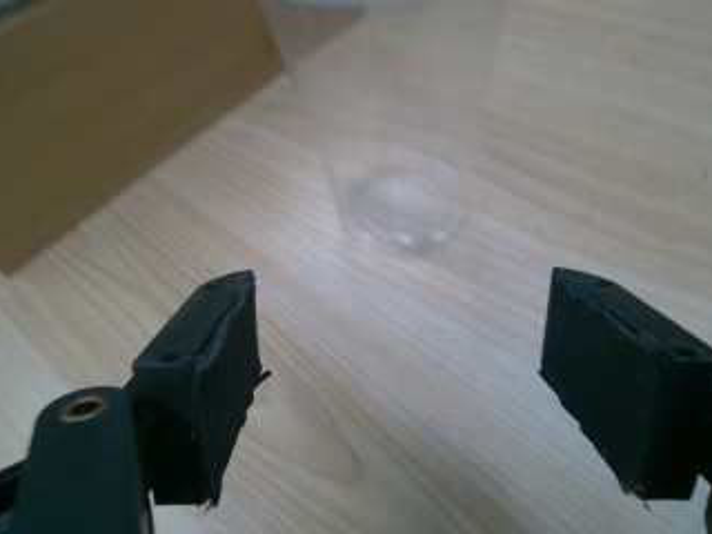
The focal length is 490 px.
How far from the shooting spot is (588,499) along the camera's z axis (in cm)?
11.9

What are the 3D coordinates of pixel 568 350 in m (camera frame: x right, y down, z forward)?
(0.039, 0.015, 0.089)

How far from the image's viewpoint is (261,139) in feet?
0.722

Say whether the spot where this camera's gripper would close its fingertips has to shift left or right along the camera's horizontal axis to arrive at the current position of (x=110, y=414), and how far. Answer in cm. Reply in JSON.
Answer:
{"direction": "left", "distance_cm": 4.1}

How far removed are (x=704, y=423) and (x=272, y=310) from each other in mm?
125

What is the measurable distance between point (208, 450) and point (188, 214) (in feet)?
0.475

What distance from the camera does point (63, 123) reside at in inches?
7.06

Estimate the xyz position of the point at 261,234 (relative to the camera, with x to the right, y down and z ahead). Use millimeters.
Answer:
(-36, -12, 185)

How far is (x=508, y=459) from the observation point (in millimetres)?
127

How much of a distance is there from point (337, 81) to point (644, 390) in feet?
0.302

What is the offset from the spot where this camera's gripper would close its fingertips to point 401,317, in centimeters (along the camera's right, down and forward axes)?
(0.5, 1.0, 4.4)

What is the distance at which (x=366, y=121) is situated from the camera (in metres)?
0.126

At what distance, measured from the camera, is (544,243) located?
6.54 inches

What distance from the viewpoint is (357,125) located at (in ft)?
0.421

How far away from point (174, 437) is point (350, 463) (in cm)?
7.5

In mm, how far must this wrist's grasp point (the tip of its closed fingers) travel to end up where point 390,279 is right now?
53

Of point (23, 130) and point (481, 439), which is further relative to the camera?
point (23, 130)

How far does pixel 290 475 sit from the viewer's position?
132mm

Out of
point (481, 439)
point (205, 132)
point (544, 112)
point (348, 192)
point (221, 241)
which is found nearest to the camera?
point (481, 439)

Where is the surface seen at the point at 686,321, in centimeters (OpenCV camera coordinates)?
(9.9, 1.6, 14.3)

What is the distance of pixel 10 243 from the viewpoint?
0.603ft

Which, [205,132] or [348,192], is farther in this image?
[205,132]

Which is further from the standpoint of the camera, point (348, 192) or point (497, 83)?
point (497, 83)

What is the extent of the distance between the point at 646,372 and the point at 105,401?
75 millimetres

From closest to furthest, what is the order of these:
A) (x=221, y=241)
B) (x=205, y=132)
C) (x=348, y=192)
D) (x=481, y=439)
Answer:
(x=481, y=439)
(x=348, y=192)
(x=221, y=241)
(x=205, y=132)

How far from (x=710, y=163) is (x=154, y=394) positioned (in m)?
0.203

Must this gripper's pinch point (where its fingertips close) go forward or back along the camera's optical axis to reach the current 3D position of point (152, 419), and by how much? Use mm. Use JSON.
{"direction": "back", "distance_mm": 46}
